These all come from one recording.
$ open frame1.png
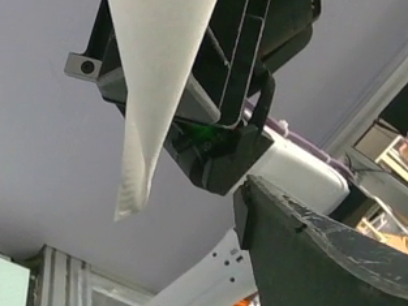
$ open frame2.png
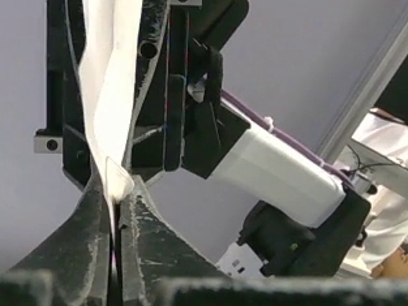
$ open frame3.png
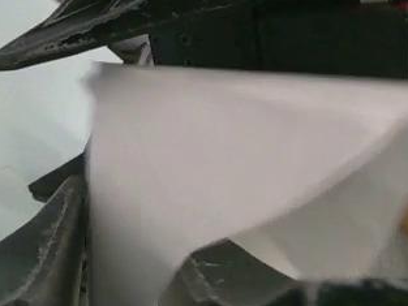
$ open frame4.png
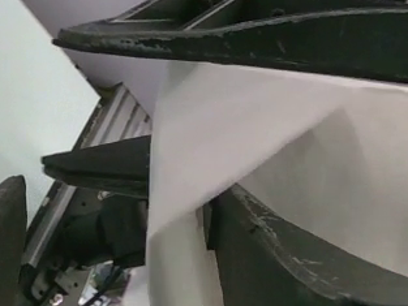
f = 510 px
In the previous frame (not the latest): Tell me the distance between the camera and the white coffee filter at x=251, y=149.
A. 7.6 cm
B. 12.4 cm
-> B
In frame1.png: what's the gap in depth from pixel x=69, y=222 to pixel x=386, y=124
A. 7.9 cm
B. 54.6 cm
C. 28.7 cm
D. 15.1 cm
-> D
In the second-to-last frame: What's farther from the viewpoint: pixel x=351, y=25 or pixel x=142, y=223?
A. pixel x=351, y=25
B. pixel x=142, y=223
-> A
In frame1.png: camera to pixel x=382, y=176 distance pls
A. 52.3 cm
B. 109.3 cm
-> B
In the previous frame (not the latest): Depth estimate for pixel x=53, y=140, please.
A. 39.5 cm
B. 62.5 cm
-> B
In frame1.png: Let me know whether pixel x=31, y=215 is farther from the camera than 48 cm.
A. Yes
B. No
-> A
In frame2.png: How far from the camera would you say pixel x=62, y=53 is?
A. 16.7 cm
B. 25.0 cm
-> B
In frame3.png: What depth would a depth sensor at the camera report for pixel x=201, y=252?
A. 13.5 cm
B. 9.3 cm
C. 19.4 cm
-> B
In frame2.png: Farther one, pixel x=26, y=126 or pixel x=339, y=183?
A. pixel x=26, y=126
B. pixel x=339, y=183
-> A
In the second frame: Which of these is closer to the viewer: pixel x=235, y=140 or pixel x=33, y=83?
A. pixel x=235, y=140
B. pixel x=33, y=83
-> A
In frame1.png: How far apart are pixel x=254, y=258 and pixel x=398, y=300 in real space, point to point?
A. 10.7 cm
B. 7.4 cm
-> B
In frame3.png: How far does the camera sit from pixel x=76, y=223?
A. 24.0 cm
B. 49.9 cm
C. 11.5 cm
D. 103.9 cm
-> C
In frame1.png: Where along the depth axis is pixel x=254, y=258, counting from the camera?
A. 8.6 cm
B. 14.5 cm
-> B
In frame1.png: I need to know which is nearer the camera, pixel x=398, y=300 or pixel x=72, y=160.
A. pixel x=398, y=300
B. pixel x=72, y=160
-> A
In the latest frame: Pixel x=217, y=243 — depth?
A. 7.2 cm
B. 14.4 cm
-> B
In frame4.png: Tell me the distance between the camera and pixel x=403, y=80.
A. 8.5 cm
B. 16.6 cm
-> B
